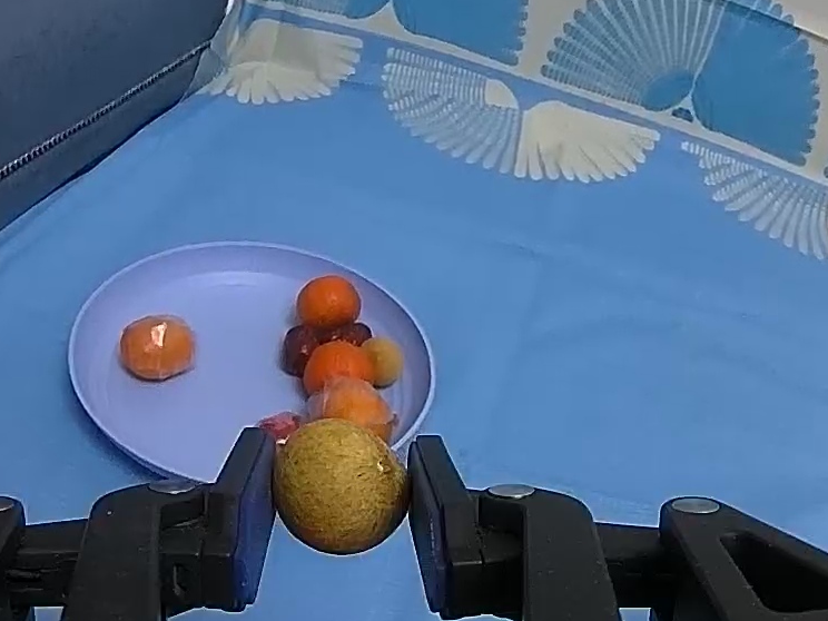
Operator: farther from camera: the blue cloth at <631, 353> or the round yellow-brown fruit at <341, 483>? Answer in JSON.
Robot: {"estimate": "blue cloth"}
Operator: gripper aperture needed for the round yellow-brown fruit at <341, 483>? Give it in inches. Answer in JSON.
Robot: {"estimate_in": 0.8}
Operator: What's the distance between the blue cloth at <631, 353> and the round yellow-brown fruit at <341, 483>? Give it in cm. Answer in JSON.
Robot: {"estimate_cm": 43.0}
